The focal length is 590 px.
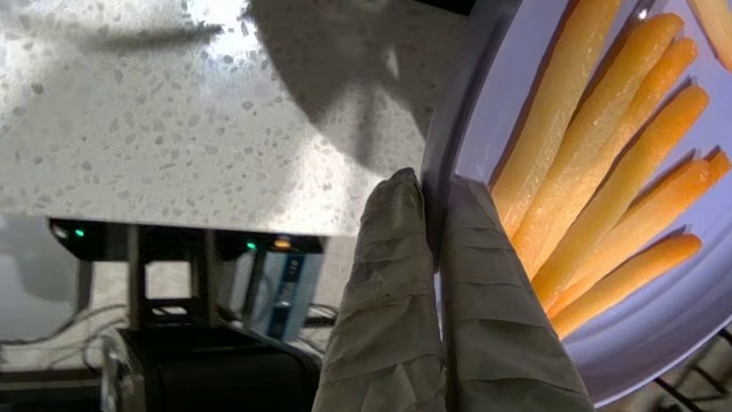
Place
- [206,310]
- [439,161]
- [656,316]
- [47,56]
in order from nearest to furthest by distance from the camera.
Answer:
[439,161] → [47,56] → [656,316] → [206,310]

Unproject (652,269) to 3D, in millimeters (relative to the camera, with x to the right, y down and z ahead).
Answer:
(104, 23, 210)

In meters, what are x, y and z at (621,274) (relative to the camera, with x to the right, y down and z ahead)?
(0.090, 0.024, 0.205)

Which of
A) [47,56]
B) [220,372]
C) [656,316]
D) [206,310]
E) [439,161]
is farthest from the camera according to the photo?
[206,310]

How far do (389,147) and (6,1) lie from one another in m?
0.12

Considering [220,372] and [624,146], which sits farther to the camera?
[220,372]

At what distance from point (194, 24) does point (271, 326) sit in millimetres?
910

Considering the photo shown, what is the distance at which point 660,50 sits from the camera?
6.79 inches

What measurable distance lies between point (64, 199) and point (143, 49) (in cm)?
5.6

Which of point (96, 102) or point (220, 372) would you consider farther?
point (220, 372)

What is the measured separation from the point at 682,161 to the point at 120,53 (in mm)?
189

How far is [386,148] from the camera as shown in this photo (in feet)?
0.72

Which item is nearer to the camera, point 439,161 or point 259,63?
point 439,161

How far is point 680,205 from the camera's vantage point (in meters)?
0.21

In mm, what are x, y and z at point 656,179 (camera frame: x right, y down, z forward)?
(102, -9, 204)

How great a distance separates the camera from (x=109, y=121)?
176 millimetres

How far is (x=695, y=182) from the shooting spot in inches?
8.12

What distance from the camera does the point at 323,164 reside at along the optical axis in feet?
0.70

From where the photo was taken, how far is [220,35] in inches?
6.83

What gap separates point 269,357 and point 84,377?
0.82 meters

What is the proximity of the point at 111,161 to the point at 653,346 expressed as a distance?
0.680 feet

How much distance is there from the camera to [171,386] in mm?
478

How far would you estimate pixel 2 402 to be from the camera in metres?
1.12
